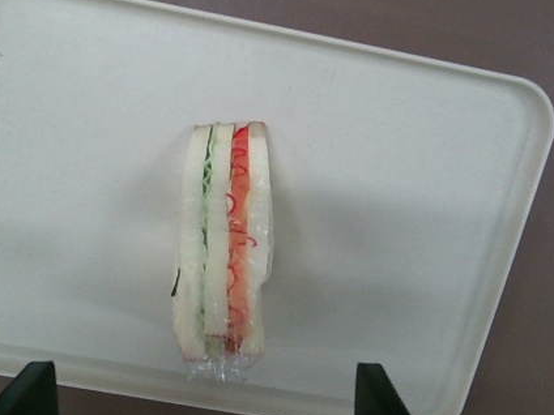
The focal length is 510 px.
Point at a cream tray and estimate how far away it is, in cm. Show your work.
Location: (63, 148)
Edge pixels: (186, 405), (263, 25)
Size in the image = √((263 − 186)² + (405 − 25)²) = 388 px
Real size ≈ 27.2 cm
Distance from the camera = focal length × real size / size in the image = 510 × 27.2 / 388 = 35.8 cm
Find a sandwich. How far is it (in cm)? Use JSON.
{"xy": [222, 252], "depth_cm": 27.4}
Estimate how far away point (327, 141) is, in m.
0.33
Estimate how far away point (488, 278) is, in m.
0.35
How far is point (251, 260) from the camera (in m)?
0.27
